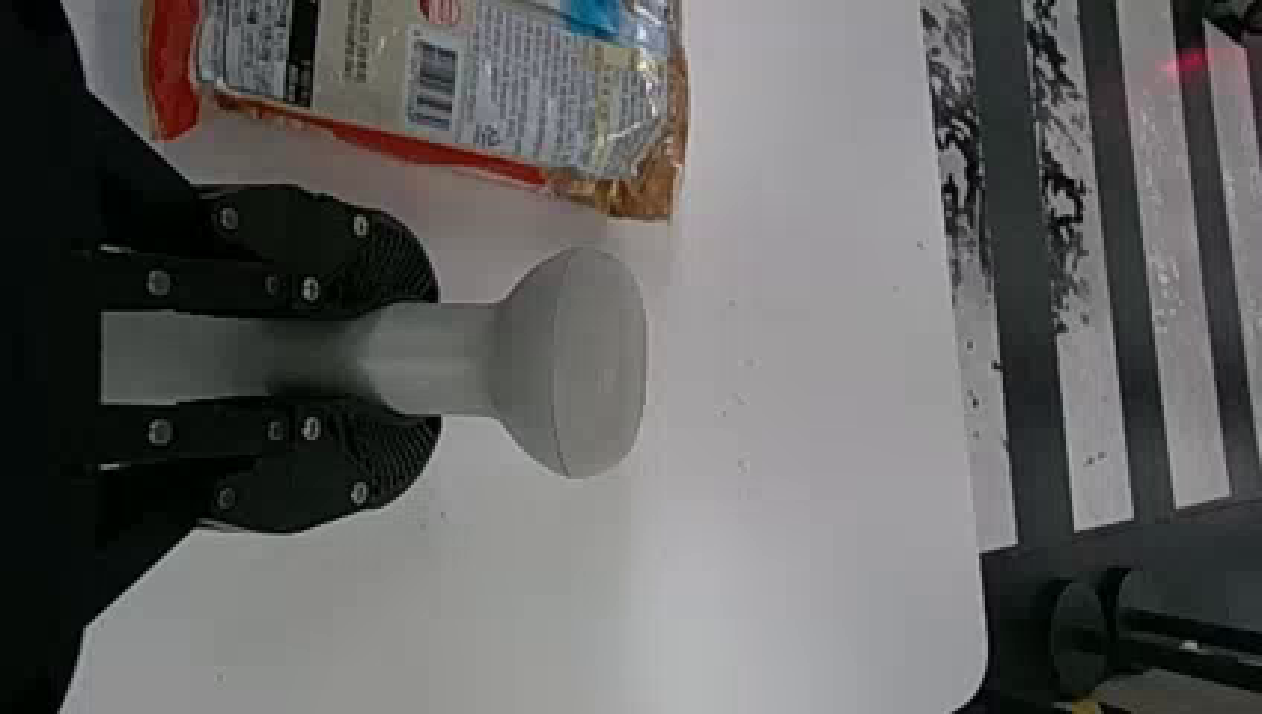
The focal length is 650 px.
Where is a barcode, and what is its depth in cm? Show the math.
Pixel: (436, 60)
Endpoints: (433, 46), (433, 126)
Apparent span = 126 − 46 = 80 px
Physical span ≈ 3.0 cm
Depth = focal length × physical span ÷ apparent span = 650 × 3.0 ÷ 80 = 24.4 cm
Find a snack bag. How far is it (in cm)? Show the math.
Pixel: (528, 90)
Endpoints: (150, 110), (686, 110)
Apparent span = 686 − 150 = 536 px
Physical span ≈ 20.9 cm
Depth = focal length × physical span ÷ apparent span = 650 × 20.9 ÷ 536 = 25.3 cm
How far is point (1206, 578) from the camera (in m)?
2.439
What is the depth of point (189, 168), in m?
0.235
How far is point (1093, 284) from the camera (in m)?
2.220
